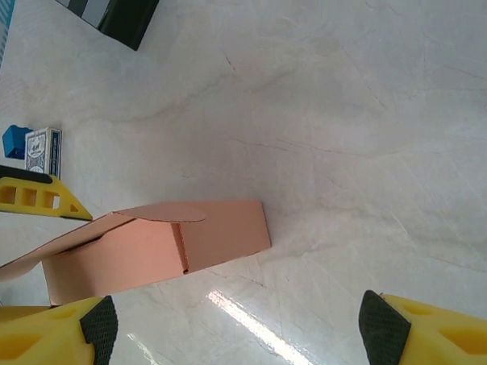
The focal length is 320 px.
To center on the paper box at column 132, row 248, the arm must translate left.
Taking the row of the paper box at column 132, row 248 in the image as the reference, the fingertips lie below it.
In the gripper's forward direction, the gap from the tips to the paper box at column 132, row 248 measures 88 mm.
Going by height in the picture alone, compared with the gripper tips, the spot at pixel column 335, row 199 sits higher.
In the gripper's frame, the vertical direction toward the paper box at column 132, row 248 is down.
